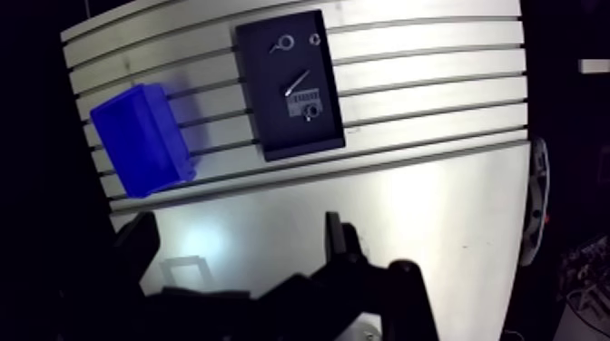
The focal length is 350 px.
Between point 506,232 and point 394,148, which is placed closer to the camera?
point 394,148

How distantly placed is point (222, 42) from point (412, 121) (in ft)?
1.060

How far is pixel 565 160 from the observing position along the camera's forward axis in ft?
5.084

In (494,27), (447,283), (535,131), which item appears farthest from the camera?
(535,131)

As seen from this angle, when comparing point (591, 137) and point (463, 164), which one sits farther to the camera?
point (591, 137)

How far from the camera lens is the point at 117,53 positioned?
490 mm

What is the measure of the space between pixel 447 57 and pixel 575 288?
2078 mm

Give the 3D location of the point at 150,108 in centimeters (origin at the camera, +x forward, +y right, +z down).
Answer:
(44.8, -21.1, -10.0)

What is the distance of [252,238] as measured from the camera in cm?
59.7

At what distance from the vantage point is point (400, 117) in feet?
1.773

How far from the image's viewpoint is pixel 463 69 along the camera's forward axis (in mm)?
507

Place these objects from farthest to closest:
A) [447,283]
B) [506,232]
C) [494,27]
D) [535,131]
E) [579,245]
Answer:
1. [579,245]
2. [535,131]
3. [447,283]
4. [506,232]
5. [494,27]

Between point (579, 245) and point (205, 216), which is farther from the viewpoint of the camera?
point (579, 245)

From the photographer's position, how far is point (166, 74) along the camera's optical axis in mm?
505

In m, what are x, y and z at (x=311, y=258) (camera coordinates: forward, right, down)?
(0.618, 0.019, 0.142)

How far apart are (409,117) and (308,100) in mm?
168

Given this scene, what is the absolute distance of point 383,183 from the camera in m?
0.567

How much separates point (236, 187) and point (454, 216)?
392 millimetres

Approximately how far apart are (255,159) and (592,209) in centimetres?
226.2

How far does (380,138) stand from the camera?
549 millimetres

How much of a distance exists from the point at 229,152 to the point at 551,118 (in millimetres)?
1719

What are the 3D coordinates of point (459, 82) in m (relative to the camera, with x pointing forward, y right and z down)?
(0.516, 0.261, -0.162)

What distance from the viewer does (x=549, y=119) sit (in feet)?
4.806
